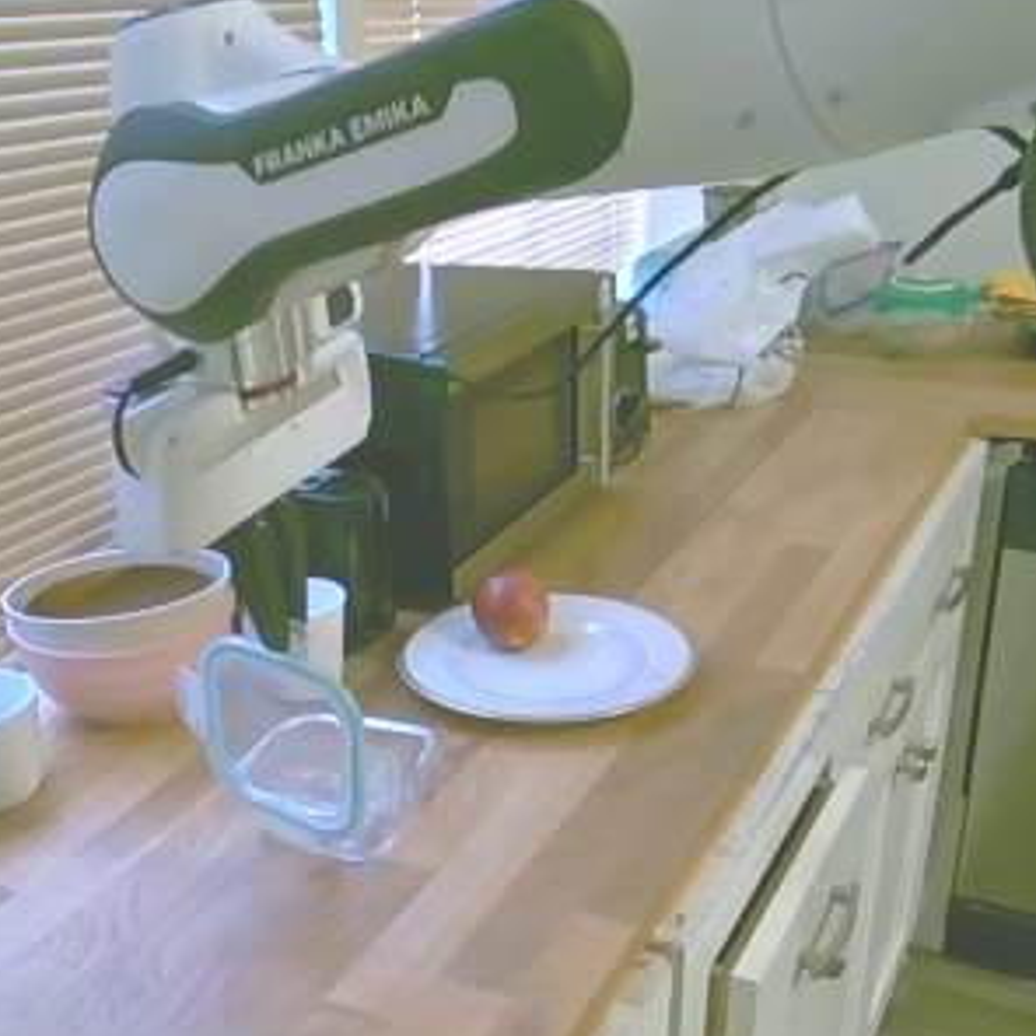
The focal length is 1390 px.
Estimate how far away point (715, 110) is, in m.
0.467
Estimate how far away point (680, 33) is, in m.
0.457
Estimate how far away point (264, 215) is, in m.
0.545
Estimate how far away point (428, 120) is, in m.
0.491
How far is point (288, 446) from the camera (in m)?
0.785
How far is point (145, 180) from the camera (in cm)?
56.4
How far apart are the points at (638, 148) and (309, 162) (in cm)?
12.4
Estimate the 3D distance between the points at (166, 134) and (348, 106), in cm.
9.1
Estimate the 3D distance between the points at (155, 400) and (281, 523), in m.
0.125
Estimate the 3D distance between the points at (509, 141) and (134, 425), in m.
0.279
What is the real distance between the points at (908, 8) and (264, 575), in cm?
47.1
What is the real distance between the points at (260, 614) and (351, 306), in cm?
18.7
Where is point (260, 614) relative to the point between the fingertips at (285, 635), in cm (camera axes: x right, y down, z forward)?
-1.4, -1.2, -1.4
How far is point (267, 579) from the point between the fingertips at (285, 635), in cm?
5.1
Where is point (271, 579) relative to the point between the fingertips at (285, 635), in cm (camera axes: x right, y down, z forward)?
-0.6, -3.1, -4.1
